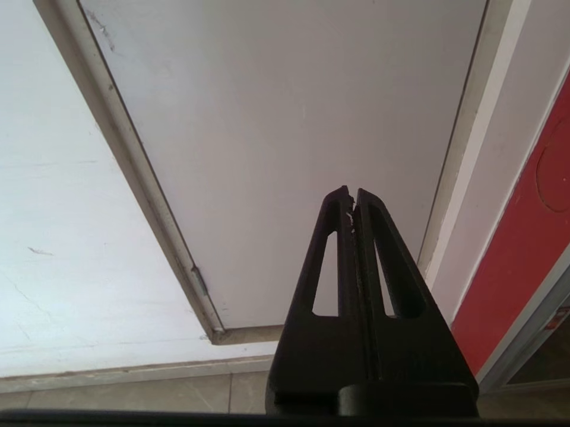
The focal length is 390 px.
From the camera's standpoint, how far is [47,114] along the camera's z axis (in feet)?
1.970

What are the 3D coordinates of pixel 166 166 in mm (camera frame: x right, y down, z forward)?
(-202, -82, 692)

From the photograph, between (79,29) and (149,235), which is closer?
(79,29)

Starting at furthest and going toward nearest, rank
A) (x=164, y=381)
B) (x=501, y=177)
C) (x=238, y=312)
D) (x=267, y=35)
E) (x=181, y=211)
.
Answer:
(x=164, y=381)
(x=238, y=312)
(x=181, y=211)
(x=501, y=177)
(x=267, y=35)

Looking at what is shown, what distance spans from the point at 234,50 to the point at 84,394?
119.5cm

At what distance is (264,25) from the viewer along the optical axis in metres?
0.510

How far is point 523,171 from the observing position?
0.602 meters

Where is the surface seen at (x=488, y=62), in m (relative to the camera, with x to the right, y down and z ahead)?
(0.290, -0.215, 0.524)

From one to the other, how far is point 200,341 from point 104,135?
0.706 m

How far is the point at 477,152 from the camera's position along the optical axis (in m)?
0.597

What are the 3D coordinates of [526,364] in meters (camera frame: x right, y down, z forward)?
(0.535, 0.335, 0.800)

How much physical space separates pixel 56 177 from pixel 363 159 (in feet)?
1.720

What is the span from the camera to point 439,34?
0.503 metres

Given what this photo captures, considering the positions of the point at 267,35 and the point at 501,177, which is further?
the point at 501,177

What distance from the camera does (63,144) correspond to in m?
0.639

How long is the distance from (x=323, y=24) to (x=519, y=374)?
2.825 feet

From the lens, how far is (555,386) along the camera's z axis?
36.93 inches

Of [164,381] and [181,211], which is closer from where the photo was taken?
[181,211]

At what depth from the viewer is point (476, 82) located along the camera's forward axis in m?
0.546

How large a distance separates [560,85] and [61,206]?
839 mm

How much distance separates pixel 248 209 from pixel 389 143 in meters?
0.296

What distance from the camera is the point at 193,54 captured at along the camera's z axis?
541mm

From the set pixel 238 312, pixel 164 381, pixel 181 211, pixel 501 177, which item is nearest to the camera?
pixel 501 177
